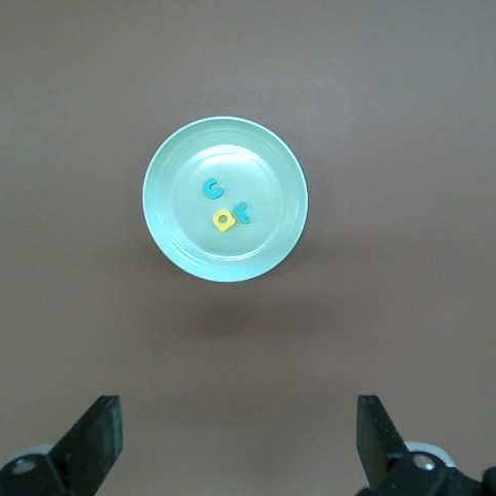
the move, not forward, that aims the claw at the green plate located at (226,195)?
left 1.5 in and up 4.0 in
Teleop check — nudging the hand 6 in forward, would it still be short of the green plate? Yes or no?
yes
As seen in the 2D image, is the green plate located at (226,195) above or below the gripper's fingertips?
above
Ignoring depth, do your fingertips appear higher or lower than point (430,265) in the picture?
lower
